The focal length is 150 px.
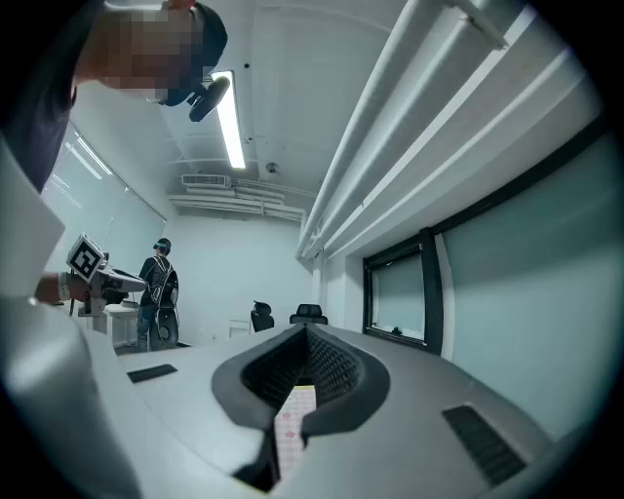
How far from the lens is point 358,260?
180.8 centimetres

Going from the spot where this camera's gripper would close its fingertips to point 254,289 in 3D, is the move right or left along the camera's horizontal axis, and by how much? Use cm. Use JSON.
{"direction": "left", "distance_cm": 96.3}

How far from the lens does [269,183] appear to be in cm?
245.6

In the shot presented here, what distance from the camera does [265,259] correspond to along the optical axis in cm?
261.4

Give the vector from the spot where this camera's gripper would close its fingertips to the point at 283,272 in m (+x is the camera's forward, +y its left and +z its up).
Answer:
(2.509, 0.497, -0.369)

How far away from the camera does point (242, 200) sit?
7.613 ft

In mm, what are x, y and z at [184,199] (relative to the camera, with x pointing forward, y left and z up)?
(2156, 2335, 922)

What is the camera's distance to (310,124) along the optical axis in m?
1.559

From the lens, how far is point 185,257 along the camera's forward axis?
2281 millimetres

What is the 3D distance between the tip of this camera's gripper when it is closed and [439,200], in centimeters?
96.3

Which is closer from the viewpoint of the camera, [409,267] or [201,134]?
[409,267]

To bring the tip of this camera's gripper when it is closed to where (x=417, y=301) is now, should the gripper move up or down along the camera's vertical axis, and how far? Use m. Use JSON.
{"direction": "down", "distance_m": 0.384}

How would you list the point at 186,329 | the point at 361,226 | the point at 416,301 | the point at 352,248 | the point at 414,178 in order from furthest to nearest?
the point at 186,329 → the point at 352,248 → the point at 361,226 → the point at 416,301 → the point at 414,178

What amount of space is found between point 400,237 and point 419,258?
0.813ft

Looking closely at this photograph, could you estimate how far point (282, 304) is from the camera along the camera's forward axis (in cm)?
243.5

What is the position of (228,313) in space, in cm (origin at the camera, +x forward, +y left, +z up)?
(219.3, 139.6, -109.0)

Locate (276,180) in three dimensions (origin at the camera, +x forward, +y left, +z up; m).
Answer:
(2.578, 0.650, 1.281)

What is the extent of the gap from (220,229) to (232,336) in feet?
6.464

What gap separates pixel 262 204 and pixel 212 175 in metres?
0.982

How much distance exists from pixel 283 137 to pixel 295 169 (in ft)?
1.988

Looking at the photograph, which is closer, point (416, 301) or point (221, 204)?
point (416, 301)

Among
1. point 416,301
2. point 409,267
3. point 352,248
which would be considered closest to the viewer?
point 416,301

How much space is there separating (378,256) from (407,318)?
0.710m

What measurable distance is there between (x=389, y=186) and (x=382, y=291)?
1112 millimetres

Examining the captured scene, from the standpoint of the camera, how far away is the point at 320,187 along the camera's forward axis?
2720mm

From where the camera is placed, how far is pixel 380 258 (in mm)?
1512

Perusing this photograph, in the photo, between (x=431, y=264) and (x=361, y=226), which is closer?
(x=431, y=264)
